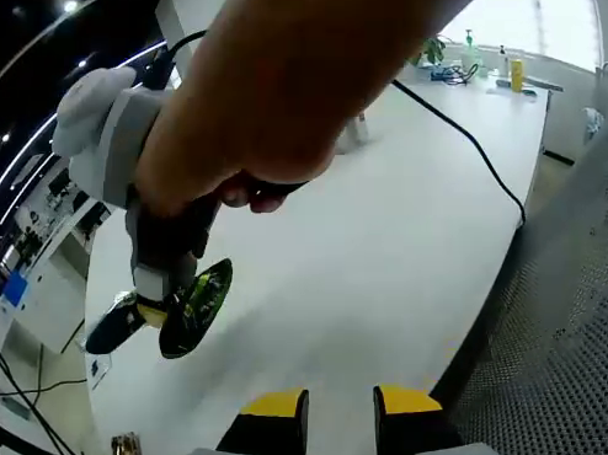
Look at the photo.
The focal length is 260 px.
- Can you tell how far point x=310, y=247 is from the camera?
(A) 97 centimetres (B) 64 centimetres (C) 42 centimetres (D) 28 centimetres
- D
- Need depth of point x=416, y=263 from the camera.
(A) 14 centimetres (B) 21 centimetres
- B
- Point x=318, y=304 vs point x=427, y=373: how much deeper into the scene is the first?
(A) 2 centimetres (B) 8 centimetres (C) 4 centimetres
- B
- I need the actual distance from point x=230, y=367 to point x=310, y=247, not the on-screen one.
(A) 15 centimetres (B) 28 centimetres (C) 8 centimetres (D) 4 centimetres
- A
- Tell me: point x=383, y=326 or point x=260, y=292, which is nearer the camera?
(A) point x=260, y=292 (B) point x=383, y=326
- B
